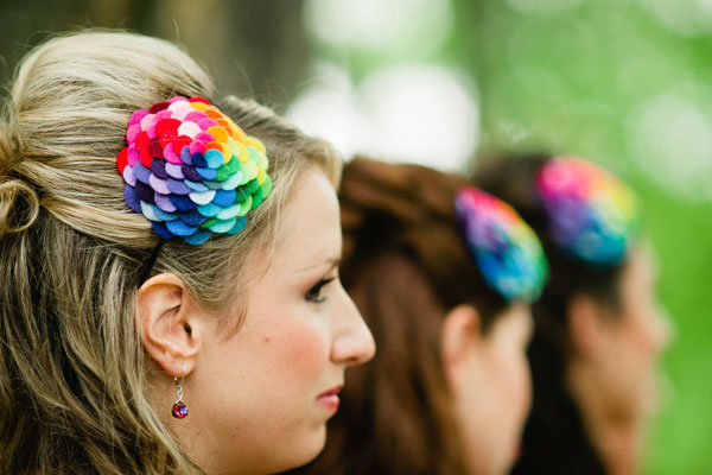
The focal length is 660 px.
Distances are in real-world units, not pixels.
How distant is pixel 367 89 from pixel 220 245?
9.04 metres

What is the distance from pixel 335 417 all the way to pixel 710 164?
7654 millimetres

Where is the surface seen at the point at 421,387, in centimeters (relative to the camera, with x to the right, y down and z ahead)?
(23, 52, 231)

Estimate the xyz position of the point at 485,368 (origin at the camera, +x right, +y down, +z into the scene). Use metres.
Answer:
(0.49, 0.49, 2.49)

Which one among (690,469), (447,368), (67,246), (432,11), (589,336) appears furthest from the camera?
(432,11)

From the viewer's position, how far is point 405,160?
9.09 feet

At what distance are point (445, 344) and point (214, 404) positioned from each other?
1077 millimetres

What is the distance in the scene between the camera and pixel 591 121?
8758mm

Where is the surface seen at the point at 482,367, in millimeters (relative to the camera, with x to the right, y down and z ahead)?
(476, 489, 2492)

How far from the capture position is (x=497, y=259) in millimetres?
2520

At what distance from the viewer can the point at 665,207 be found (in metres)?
8.30

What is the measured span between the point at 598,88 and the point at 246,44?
22.3 feet

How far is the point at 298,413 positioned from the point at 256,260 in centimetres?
39

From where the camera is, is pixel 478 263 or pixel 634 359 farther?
pixel 634 359

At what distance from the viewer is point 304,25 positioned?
3568mm

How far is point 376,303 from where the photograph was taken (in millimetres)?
2369

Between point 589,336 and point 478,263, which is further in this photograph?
point 589,336

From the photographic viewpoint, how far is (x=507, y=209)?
278cm

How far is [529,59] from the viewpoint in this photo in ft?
30.2

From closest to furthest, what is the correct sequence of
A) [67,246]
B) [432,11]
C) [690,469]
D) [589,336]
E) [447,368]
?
1. [67,246]
2. [447,368]
3. [589,336]
4. [690,469]
5. [432,11]

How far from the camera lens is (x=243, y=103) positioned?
181 centimetres

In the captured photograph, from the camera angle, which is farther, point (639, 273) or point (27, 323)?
point (639, 273)

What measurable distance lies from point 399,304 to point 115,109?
48.2 inches
